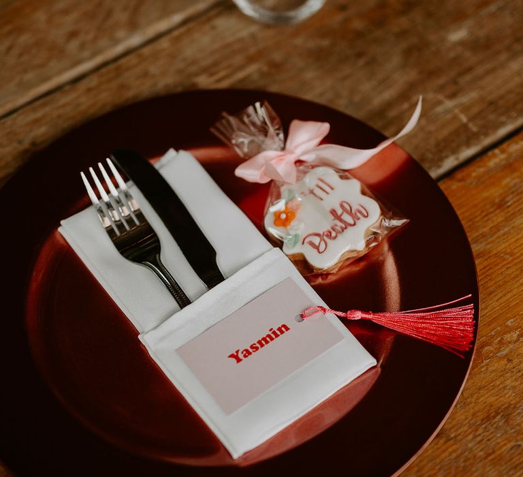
- the white linen napkin @ [214, 305] z-depth: 54.2 cm
- the silver fork @ [129, 227] measured width: 2.7 cm
- the pink place card @ [259, 346] maximum length: 8.7 cm
- estimated 3D distance, the white linen napkin @ [214, 305] to the pink ribbon bow @ [312, 152]: 13.5 cm
- breadth of the white linen napkin @ [214, 305]: 10.7 cm
- the red tassel @ [422, 324] tip-to-tip length: 10.8 cm
